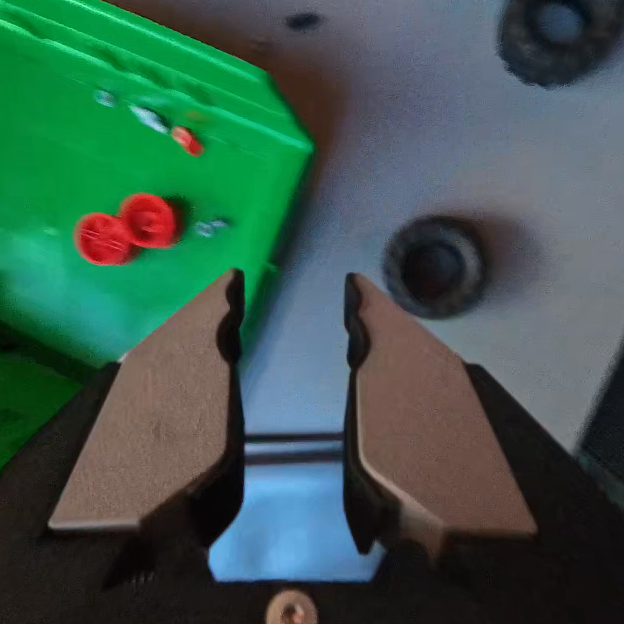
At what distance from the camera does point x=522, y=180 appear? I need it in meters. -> 0.247 m
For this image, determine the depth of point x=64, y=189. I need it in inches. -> 10.7 in
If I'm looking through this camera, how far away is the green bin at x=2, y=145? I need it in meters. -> 0.273 m
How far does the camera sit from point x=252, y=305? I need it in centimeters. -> 22.7 cm
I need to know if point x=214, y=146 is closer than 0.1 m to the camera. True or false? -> false
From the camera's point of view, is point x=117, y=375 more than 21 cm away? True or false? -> false
